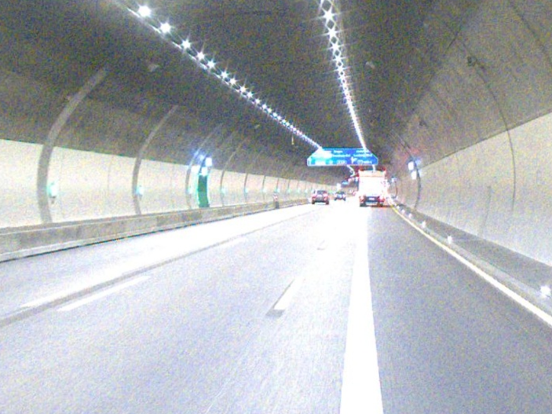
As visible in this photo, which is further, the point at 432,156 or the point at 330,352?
the point at 432,156

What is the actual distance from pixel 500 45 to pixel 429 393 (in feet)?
62.5

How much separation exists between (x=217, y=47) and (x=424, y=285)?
1545 inches

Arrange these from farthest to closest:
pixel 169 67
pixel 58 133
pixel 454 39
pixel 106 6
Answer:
pixel 169 67, pixel 58 133, pixel 106 6, pixel 454 39

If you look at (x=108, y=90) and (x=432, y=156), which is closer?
(x=108, y=90)

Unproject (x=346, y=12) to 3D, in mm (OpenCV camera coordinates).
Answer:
(2423, -6365, 43522)

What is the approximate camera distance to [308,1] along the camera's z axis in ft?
147

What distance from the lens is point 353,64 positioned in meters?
62.2

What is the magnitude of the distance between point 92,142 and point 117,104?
6.74ft

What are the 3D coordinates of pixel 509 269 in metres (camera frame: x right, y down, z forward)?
(4.41, 1.13, 23.73)

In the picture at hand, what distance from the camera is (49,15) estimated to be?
39361 mm

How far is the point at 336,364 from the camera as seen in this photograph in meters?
11.3

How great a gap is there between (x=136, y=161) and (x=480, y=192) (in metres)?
29.9

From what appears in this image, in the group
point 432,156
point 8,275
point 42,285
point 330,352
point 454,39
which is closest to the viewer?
point 330,352

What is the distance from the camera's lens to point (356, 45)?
53485mm

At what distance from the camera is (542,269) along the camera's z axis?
23218 millimetres

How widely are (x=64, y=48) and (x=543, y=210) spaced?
21095 mm

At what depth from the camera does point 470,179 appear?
158 ft

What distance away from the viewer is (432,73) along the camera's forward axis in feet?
142

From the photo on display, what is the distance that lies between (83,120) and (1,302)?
122ft

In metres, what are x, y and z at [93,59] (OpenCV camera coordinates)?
(-6.79, -5.25, 47.96)

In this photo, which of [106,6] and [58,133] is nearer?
[106,6]

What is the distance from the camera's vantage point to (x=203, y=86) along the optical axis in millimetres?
70550
